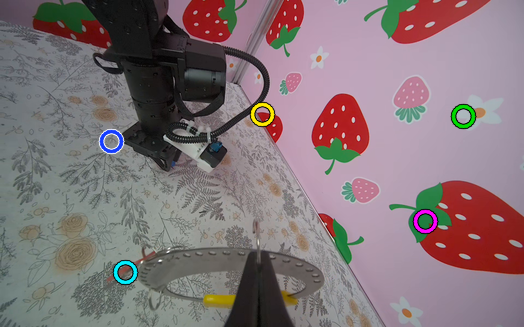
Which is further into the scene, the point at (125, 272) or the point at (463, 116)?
The point at (463, 116)
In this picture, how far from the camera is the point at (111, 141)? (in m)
0.358m
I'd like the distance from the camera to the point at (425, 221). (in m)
0.418m
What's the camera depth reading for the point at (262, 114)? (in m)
0.763m
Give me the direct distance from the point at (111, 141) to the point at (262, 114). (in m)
0.525m
